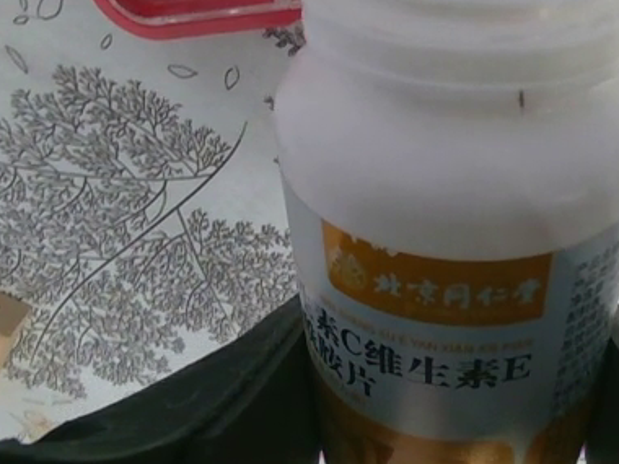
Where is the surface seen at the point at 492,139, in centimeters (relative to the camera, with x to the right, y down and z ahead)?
(1.9, -1.0, 7.0)

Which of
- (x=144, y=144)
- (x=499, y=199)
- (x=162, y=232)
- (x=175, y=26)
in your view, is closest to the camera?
(x=499, y=199)

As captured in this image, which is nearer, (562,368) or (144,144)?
(562,368)

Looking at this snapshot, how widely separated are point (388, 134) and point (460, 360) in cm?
3.1

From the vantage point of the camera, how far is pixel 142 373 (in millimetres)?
271

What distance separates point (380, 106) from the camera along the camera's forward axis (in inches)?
2.89

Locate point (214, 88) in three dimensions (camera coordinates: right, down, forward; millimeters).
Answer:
(-22, -35, 180)

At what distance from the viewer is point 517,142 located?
70 mm

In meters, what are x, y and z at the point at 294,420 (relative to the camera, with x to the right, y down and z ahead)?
(-0.002, 0.029, 0.112)

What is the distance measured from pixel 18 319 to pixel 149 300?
0.04 m

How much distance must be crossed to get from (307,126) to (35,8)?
124 millimetres

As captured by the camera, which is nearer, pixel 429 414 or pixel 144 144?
pixel 429 414

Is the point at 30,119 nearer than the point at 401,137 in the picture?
No

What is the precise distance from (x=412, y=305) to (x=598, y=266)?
0.076 feet

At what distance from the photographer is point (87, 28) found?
0.18m

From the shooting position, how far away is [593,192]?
72mm

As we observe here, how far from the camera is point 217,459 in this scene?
0.261 ft

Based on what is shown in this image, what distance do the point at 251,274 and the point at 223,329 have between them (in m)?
0.03

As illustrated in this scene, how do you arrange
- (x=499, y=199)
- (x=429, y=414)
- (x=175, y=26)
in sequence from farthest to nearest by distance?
1. (x=175, y=26)
2. (x=429, y=414)
3. (x=499, y=199)

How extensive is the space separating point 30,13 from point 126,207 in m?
0.06

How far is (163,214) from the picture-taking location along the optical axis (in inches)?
8.42

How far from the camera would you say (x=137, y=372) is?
27.2cm

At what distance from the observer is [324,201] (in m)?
0.08
